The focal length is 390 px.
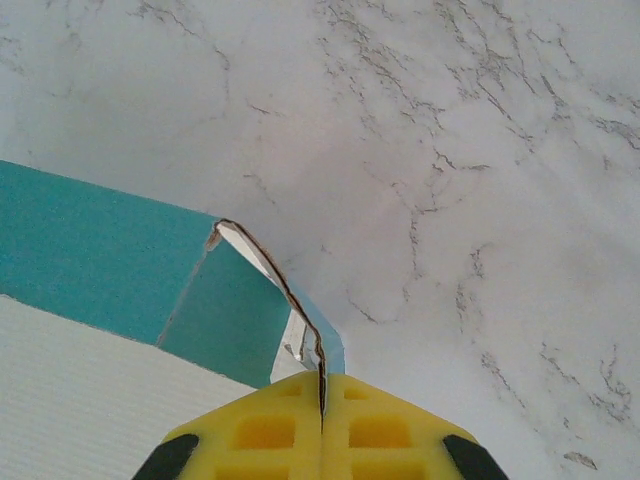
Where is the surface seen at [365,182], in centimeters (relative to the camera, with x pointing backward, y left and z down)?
(-21.4, -2.5, -3.3)

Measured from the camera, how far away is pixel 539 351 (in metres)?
0.192

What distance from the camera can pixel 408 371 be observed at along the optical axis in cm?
19.6

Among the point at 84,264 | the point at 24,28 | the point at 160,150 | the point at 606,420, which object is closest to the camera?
the point at 84,264

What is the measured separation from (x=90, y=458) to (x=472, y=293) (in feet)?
0.707

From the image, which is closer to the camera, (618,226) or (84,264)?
(84,264)

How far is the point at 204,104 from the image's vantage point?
230 millimetres

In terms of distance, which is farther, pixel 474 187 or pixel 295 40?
pixel 295 40

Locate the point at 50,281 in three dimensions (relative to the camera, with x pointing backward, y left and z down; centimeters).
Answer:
(-7.4, 5.1, 0.7)

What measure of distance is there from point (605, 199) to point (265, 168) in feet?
0.588

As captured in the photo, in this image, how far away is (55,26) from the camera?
248 mm

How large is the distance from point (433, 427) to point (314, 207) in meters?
0.158

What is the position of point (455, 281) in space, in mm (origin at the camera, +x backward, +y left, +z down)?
(-201, -69, 20)

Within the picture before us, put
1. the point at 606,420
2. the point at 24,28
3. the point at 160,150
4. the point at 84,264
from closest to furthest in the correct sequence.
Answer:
the point at 84,264 < the point at 606,420 < the point at 160,150 < the point at 24,28

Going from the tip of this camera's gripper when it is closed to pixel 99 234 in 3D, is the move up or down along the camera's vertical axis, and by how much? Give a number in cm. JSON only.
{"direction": "up", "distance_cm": 3.8}

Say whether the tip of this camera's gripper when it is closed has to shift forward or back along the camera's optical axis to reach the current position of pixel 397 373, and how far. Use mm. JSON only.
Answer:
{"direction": "forward", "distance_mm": 103}

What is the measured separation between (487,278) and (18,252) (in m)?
0.190

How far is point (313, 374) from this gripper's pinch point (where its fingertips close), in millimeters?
7

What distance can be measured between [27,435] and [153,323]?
20.8 centimetres

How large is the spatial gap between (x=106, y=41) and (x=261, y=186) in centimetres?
14.0

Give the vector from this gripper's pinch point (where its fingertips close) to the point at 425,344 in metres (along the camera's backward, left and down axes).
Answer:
(-0.104, -0.053, 0.015)

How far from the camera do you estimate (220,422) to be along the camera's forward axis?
68 millimetres

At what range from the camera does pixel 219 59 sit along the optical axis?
23.4 cm

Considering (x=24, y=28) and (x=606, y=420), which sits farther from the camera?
(x=24, y=28)

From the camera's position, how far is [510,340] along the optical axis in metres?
0.194

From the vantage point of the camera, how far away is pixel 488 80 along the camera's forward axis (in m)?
0.216

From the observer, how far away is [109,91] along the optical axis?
0.778 feet
